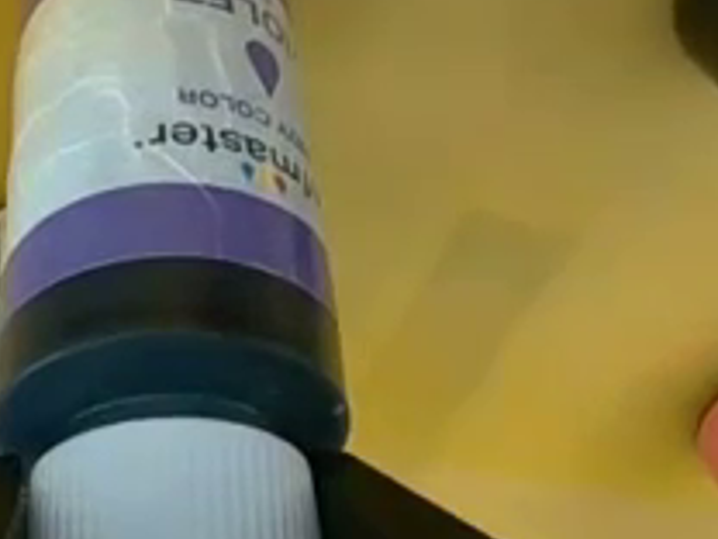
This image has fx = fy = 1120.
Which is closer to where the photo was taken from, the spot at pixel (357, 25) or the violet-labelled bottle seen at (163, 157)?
The violet-labelled bottle seen at (163, 157) sits closer.
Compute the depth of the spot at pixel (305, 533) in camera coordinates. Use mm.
The camera is 96 millimeters from the spot at pixel (305, 533).
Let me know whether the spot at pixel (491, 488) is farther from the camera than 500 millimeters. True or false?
false
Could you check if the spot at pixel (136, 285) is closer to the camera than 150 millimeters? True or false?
true
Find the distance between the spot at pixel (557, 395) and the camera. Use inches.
Roughly 9.1 inches.
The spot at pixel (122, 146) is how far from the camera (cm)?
Looks like 11.2 centimeters.
